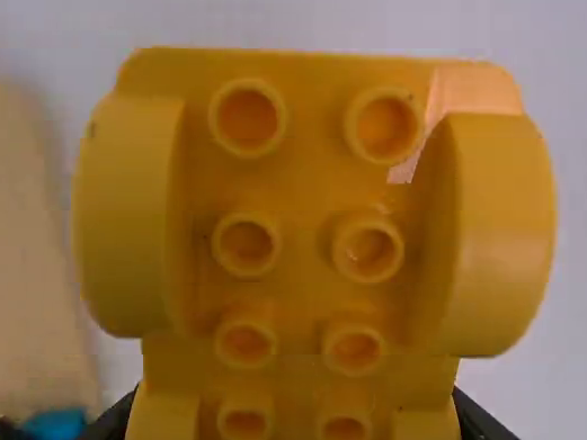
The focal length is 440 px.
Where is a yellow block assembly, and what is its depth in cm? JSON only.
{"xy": [307, 200], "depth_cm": 6.2}
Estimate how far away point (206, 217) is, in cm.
6.3
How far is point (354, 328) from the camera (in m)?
0.065
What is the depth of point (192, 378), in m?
0.073
